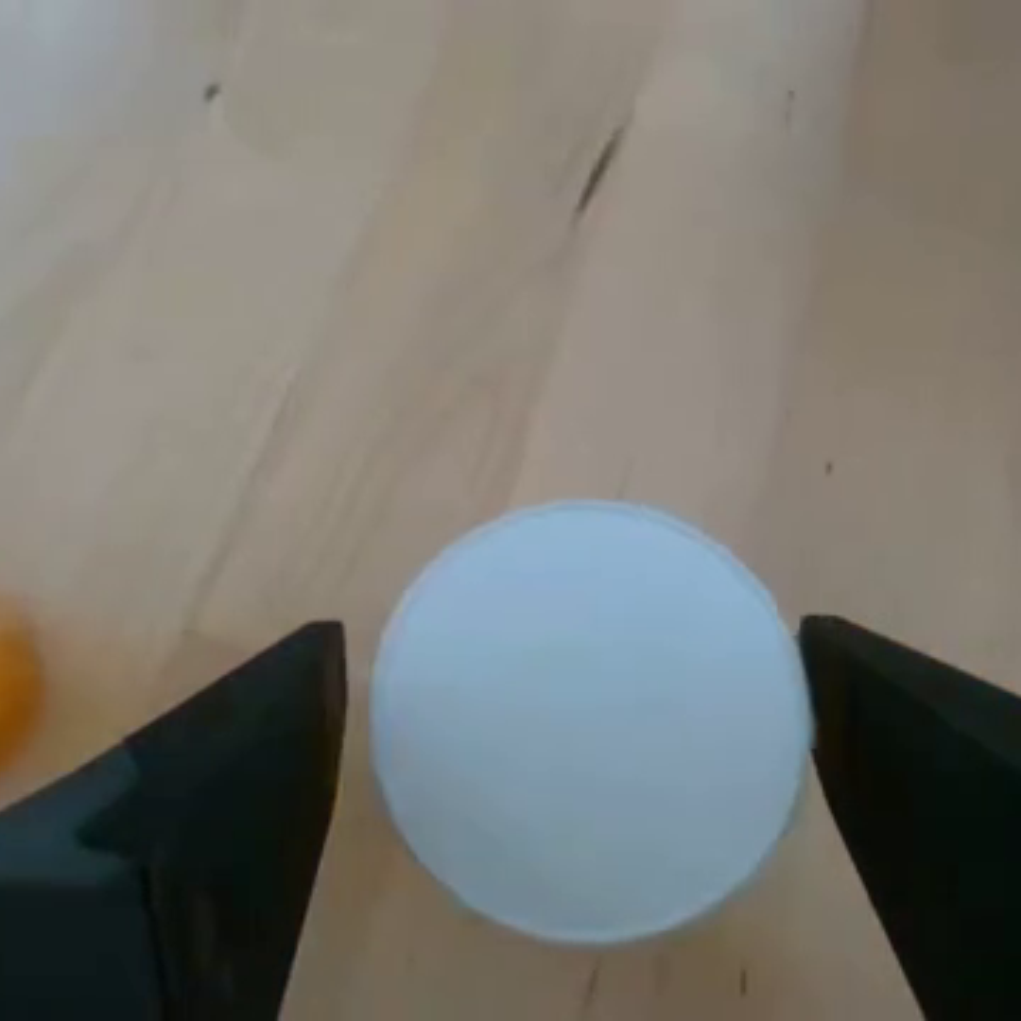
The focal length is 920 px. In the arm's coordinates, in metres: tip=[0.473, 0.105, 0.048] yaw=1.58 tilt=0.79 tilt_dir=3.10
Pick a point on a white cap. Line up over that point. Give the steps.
White cap: at (597, 713)
Where the gripper would land: (589, 668)
Gap right in the image ~ -0.001 m
Gap up in the image ~ -0.009 m
Image right, in the arm's axes = (cos(yaw), sin(yaw)) = (cos(1.58), sin(1.58)) = (-0.009, 1.000)
Image up, in the arm's axes = (-sin(yaw), cos(yaw)) = (-1.000, -0.009)
Move = gap right * image right + gap up * image up = -0.001 * (-0.009, 1.000) + (-0.009) * (-1.000, -0.009) = (0.009, -0.001) m
Goal = tip + move = (0.473, 0.105) + (0.009, -0.001) = (0.482, 0.104) m
Length of the move = sqrt(0.009**2 + (-0.001)**2) = 0.009 m
Already lined up (within 0.02 m)? 0.009 < 0.02, so yes
